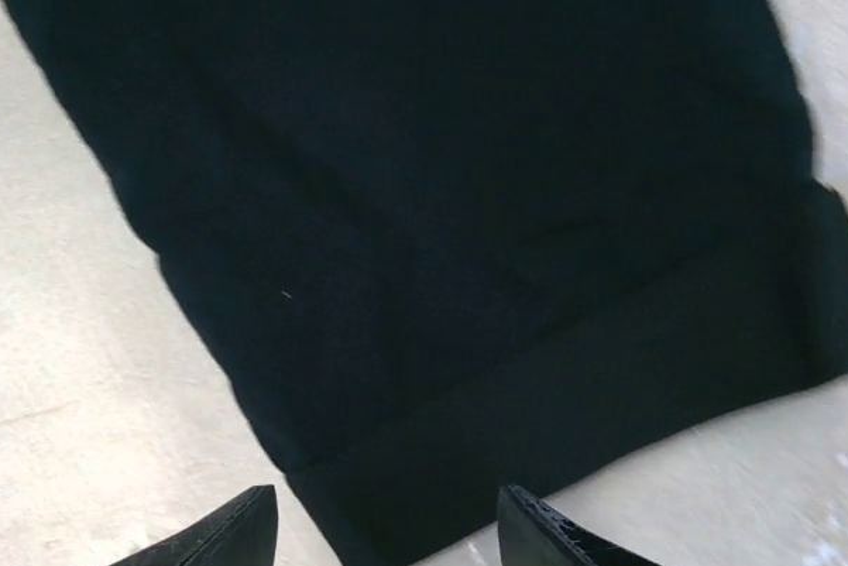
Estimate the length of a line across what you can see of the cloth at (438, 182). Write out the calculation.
Physical size ≈ 18.0 cm
Endpoints: (176, 296), (779, 36)
Apparent size = √((779 − 176)² + (296 − 36)²) = 657 px
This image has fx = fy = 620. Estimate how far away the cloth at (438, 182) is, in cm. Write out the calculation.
Distance = focal length × physical size / apparent size = 620 × 18.0 / 657 = 17.0 cm
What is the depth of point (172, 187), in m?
0.190
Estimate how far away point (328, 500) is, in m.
0.195
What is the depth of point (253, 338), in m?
0.193
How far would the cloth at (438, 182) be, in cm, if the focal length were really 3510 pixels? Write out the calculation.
Distance = focal length × physical size / apparent size = 3510 × 18.0 / 657 = 96.2 cm
